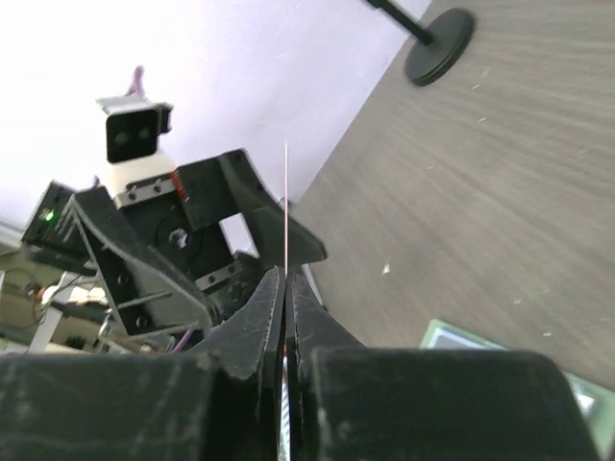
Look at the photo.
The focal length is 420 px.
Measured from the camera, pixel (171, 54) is 66.1 cm away.
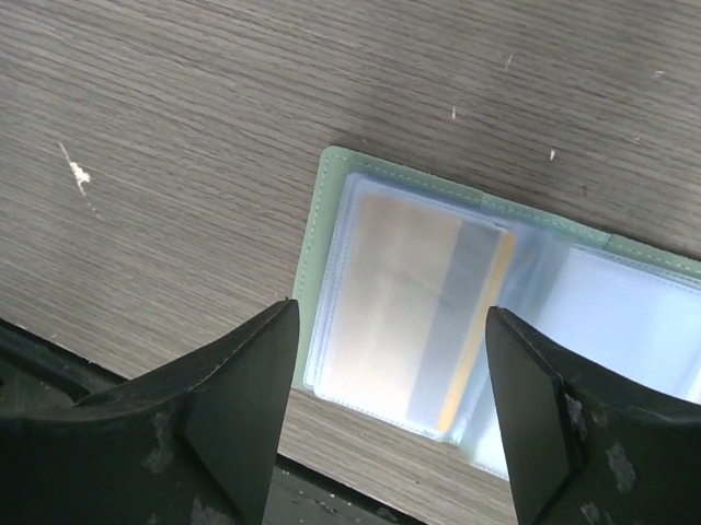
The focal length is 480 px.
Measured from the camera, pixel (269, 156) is 18.3 cm away.
